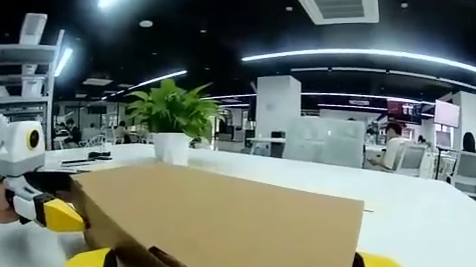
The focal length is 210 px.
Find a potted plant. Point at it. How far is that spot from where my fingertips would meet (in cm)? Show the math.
Where the fingertips would meet: at (243, 246), depth ≈ 12.8 cm
Potted plant: at (174, 114), depth ≈ 72.7 cm
Forward = object depth − fingertip depth = 72.7 − 12.8 = 59.9 cm
Right of the fingertips ≈ -19.3 cm
Down from the fingertips ≈ -22.2 cm
Total distance = √(forward² + right² + down²) = √(59.9² + (-19.3)² + (-22.2)²) = 66.7 cm
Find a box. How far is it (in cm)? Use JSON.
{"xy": [236, 262], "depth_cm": 8.7}
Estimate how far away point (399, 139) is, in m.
1.800
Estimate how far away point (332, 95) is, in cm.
506.1
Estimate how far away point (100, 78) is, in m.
4.645
